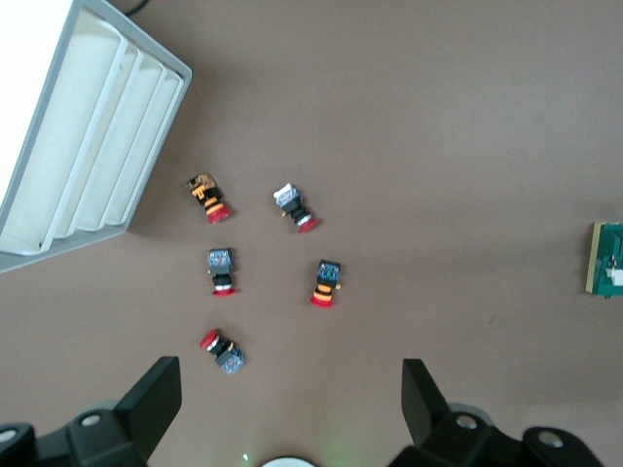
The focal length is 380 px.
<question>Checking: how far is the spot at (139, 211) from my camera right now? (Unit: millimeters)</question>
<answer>roughly 632 mm</answer>
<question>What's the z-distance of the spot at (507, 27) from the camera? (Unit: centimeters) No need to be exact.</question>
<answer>roughly 58 cm</answer>
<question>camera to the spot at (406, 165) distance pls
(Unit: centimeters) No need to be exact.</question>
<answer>roughly 62 cm</answer>
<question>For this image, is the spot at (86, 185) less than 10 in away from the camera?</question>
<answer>no</answer>
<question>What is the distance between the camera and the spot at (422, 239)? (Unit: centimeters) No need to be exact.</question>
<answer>roughly 64 cm</answer>
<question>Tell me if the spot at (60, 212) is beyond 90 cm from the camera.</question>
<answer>no</answer>
